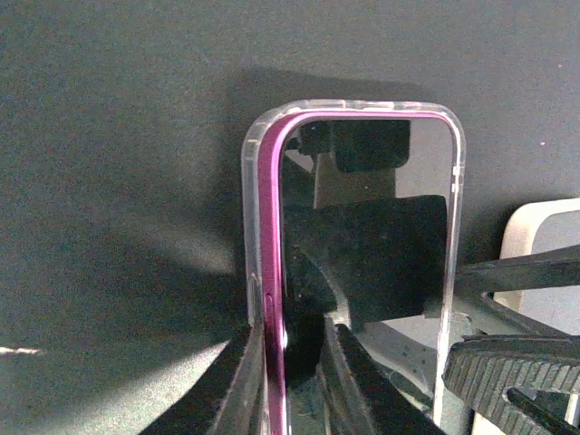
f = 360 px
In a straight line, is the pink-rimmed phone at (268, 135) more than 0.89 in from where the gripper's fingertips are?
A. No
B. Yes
B.
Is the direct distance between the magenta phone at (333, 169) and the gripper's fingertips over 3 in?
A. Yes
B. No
B.
